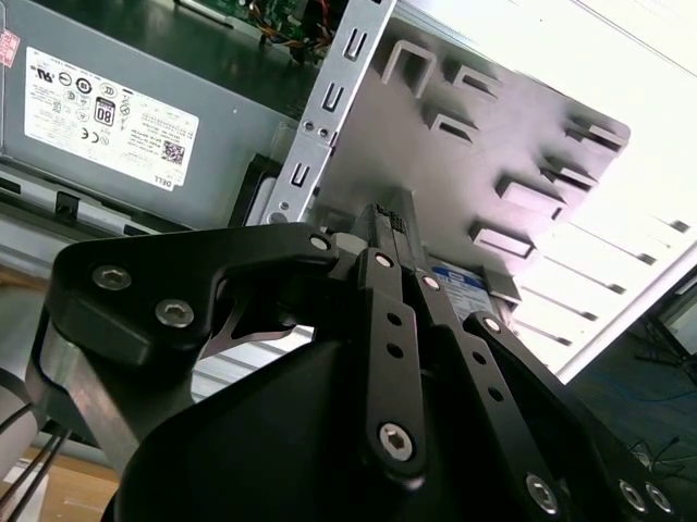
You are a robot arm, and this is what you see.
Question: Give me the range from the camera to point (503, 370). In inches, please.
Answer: 4.3 inches.

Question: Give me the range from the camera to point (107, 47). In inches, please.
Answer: 7.3 inches.

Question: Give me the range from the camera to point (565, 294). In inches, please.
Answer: 17.2 inches.

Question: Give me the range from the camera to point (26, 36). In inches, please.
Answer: 7.2 inches.

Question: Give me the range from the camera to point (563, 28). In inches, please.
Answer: 12.2 inches.

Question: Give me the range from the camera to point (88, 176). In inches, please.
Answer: 8.5 inches.

